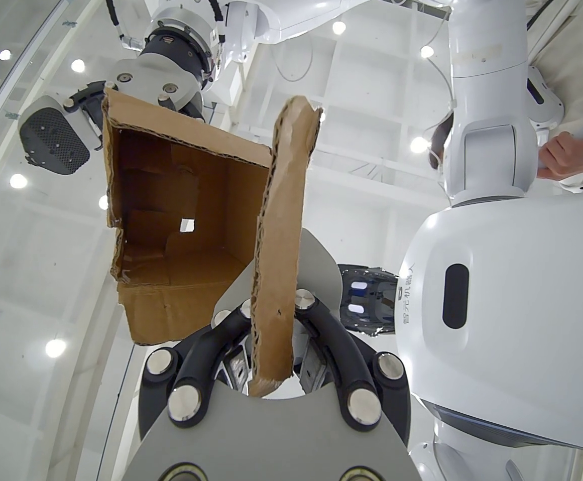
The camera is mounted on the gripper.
Of the spot at pixel (486, 204) and the spot at pixel (400, 216), which sits deeper in the scene? the spot at pixel (400, 216)
How much more distant than the spot at pixel (157, 39) is the spot at pixel (352, 17), in feet? No need to be exact. about 13 ft
For the log: distance between the spot at pixel (396, 204) and the spot at pixel (352, 17), in feet? No need to be exact. about 11 ft
Camera-to-spot at pixel (25, 86) range, in feet? No need to be exact. about 9 ft
Could you tell me how far apart the spot at pixel (486, 204) and the spot at pixel (249, 427) really are, in feet? No need to be exact. about 1 ft
Along the viewing direction, how far away is the spot at pixel (396, 204), in feet? No need to be exact. about 13 ft
Based on this photo, what's the distance between the spot at pixel (400, 216) and the spot at pixel (25, 86), in feet? No need to be exact. about 19 ft
